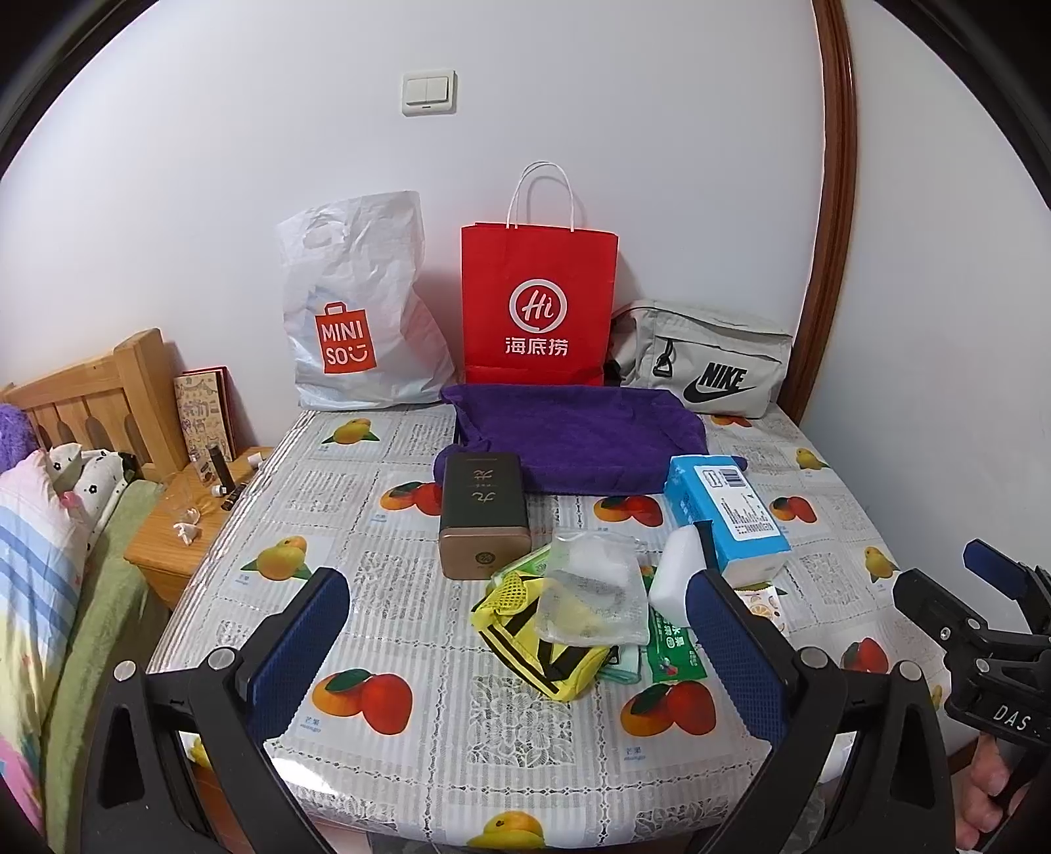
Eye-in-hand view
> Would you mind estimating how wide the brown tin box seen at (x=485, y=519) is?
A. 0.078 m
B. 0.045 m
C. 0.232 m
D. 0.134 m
A
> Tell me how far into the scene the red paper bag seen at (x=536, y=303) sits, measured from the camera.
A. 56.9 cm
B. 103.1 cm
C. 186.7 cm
A
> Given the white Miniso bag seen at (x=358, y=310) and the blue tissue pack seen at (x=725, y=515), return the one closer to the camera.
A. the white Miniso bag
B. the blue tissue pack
B
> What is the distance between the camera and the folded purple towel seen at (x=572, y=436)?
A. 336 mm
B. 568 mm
B
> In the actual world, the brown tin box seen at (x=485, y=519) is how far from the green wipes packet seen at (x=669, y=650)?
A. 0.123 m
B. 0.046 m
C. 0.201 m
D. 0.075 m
C
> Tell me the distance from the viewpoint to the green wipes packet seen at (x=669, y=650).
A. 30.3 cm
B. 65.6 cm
A
